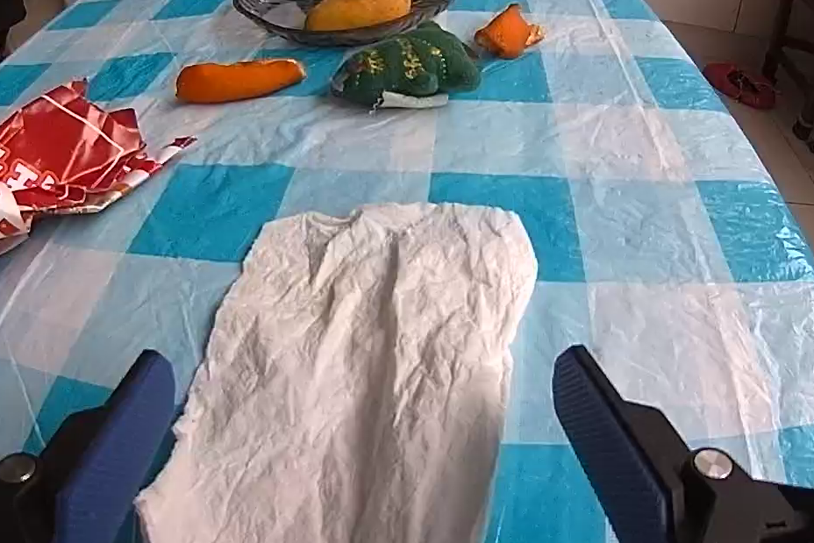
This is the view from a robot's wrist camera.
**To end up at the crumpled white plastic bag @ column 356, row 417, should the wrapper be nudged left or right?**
right

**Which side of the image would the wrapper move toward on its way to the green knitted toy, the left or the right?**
right

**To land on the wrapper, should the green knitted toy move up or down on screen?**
down

